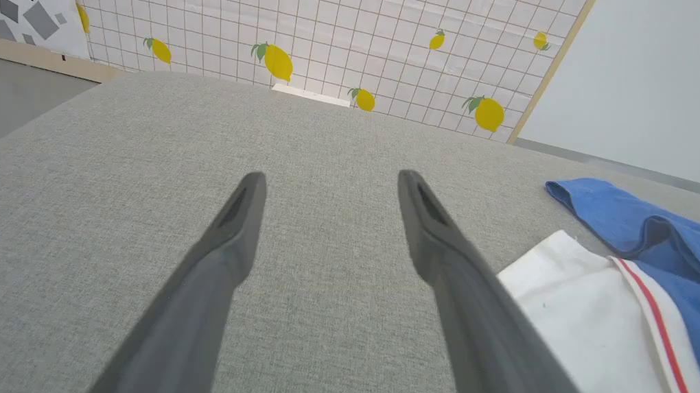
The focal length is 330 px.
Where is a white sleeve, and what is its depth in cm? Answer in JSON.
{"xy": [580, 315], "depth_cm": 19.7}
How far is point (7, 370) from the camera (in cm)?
13.7
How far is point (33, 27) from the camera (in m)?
0.927
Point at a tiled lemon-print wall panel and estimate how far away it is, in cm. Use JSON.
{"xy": [360, 12], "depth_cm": 78.3}
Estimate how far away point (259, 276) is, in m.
0.193
